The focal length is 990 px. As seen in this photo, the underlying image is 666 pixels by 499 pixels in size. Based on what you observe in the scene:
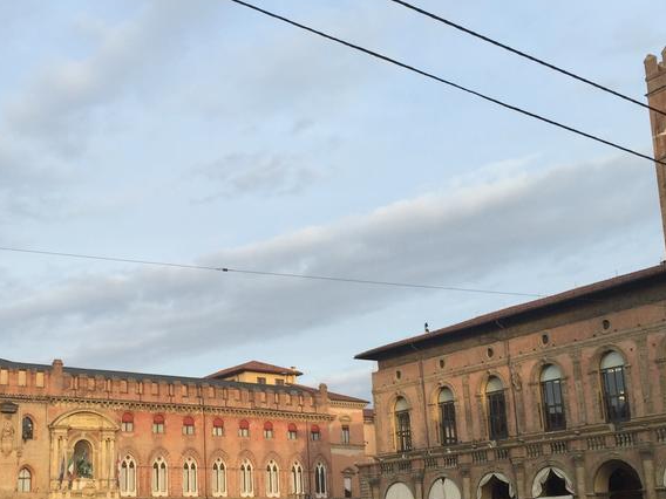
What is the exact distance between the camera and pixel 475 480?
43.9 m

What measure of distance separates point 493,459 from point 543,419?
2868 mm

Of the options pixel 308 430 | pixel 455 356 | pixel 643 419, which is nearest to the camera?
pixel 643 419

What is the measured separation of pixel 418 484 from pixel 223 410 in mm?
15374

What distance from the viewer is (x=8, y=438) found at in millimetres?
50257

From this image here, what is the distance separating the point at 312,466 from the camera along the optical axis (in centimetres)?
6120

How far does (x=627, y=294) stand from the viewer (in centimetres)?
3981

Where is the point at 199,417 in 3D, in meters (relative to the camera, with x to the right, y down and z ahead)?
(-7.82, 9.89, 57.14)

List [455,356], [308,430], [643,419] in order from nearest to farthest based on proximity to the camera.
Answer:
1. [643,419]
2. [455,356]
3. [308,430]

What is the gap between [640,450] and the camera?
123 feet

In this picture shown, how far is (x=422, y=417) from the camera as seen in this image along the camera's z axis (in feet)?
157

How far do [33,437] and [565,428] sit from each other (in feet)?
90.2

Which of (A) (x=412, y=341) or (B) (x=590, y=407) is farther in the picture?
(A) (x=412, y=341)

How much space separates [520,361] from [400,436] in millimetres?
8670

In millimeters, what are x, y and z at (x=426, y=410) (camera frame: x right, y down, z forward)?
(4461, 7784, 47685)

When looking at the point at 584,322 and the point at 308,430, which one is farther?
the point at 308,430

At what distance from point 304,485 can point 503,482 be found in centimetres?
1970

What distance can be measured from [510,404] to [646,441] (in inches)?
288

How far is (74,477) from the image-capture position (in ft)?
169

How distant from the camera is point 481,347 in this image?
149ft

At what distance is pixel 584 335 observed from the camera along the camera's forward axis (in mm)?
41071

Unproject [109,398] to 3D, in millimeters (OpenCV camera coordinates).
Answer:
(-12501, 8374, 54130)

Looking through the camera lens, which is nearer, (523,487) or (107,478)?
(523,487)
